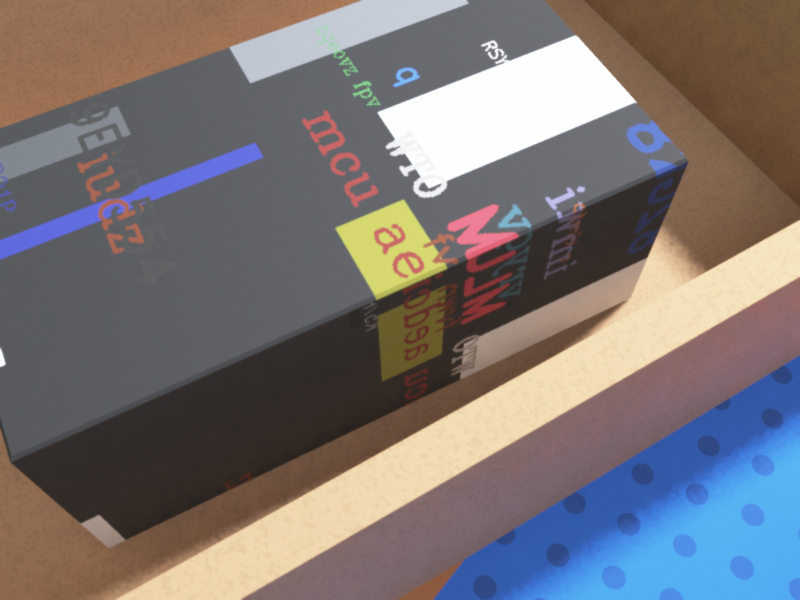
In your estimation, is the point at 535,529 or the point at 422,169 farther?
the point at 535,529

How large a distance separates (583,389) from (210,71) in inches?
5.03

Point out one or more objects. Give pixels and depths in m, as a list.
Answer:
- box (305,243): 0.194 m

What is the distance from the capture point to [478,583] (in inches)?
8.72

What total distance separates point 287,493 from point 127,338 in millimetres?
72

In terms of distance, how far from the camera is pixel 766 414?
9.65 inches

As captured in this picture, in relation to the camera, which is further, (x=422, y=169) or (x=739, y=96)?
(x=739, y=96)

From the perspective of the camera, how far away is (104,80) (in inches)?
11.15

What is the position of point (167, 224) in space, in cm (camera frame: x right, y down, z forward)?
(-5.4, -1.7, 19.7)

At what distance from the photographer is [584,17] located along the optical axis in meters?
0.33

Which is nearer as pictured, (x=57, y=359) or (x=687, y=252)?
(x=57, y=359)

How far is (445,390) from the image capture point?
0.807ft

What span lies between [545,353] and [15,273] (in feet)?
0.47

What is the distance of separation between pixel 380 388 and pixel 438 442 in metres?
0.07

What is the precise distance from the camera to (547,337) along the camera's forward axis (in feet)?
0.83

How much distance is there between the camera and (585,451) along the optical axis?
201mm

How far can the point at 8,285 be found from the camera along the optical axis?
18.9cm

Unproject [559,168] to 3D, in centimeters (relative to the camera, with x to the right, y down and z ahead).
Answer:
(3.8, -3.2, 20.4)
